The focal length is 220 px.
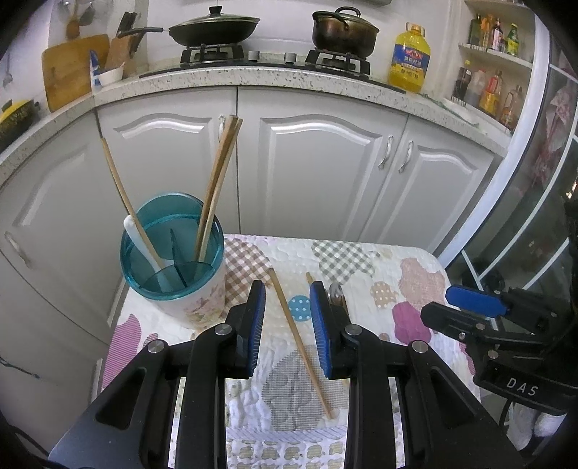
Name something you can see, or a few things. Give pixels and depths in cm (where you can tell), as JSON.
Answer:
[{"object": "teal-rimmed floral utensil cup", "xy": [188, 288], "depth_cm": 18.6}, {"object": "oil bottle", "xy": [410, 58]}, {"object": "single chopstick", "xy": [299, 342], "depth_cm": 26.9}, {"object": "white spoon", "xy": [135, 236], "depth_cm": 20.8}, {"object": "pot", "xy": [343, 26]}, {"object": "wok", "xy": [213, 28]}]

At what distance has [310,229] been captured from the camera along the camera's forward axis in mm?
786

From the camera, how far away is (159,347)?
2.55 inches

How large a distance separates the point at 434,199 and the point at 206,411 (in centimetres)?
86.2

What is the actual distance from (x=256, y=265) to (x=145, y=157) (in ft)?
1.67

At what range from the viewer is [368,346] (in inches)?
2.70

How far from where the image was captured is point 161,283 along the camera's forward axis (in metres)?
0.21

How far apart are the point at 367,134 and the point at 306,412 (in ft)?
1.98

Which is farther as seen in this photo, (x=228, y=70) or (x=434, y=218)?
(x=434, y=218)

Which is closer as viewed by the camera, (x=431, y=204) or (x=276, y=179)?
(x=276, y=179)

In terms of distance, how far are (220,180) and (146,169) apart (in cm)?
53.9

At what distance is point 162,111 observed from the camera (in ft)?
1.46

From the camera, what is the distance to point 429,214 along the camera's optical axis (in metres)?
0.73

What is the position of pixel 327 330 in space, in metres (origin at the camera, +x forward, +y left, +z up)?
(0.080, -0.016, -0.037)

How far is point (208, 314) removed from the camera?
246mm

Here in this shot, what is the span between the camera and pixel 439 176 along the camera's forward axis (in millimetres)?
600

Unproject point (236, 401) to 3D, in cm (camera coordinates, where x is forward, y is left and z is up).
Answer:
(20.8, 5.9, -19.8)

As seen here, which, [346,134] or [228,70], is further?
[346,134]
